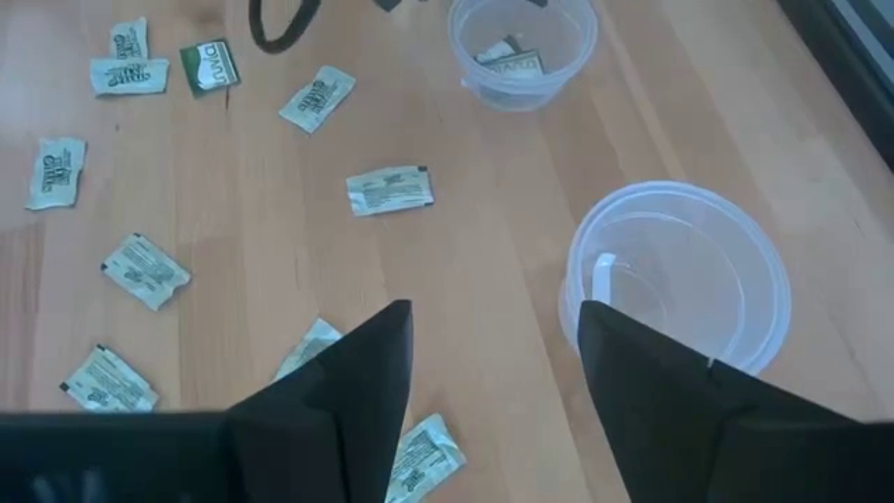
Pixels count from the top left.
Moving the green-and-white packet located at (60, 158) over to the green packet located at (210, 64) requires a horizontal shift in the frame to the right.
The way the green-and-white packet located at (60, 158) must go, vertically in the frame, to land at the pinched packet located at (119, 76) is up.
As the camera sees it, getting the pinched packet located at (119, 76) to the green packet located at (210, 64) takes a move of 73 millimetres right, 11 millimetres up and 5 millimetres forward.
